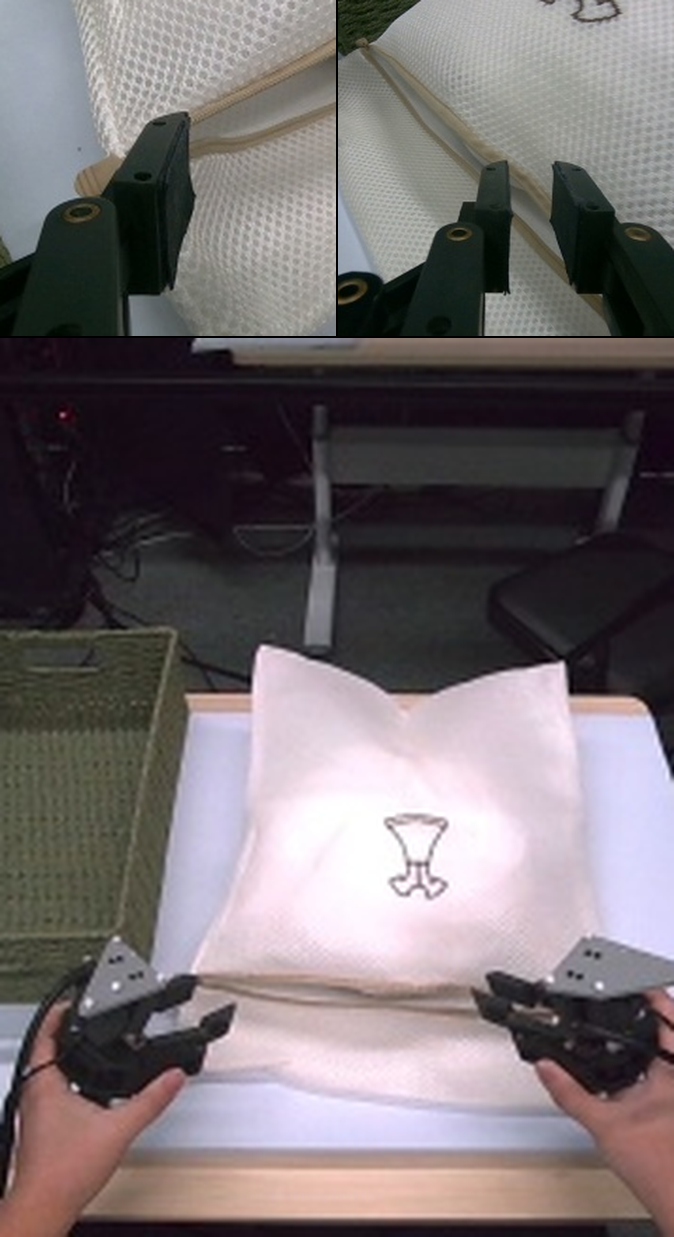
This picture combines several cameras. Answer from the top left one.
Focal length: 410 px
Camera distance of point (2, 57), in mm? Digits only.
204

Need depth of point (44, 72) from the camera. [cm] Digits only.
19.9

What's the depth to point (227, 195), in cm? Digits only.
15.1

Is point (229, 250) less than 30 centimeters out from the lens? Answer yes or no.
yes

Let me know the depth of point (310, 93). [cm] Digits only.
17.8

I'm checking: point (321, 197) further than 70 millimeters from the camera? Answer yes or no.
yes

